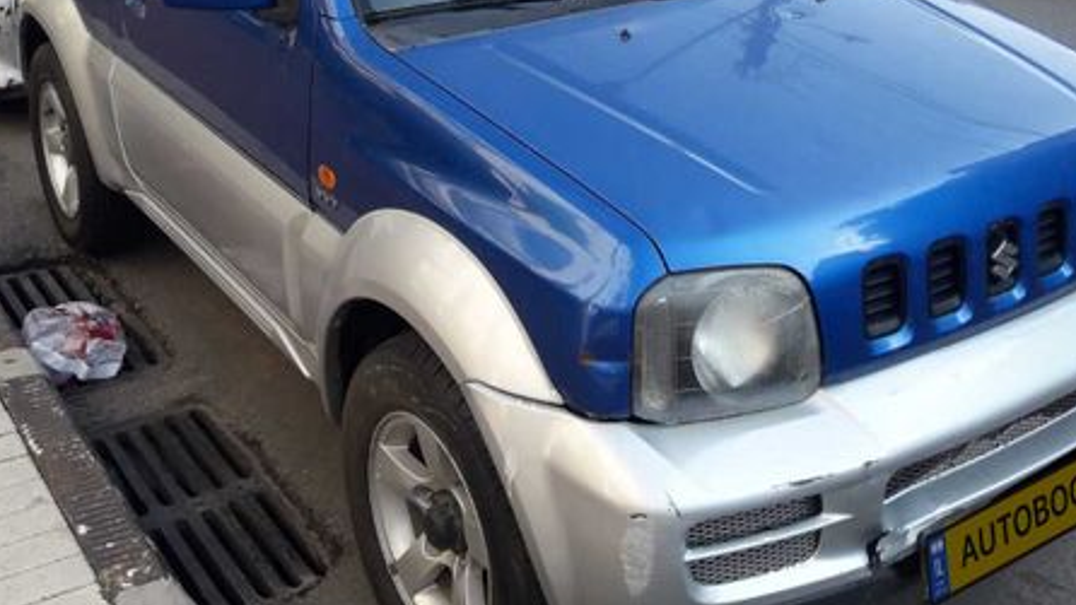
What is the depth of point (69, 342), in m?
4.21
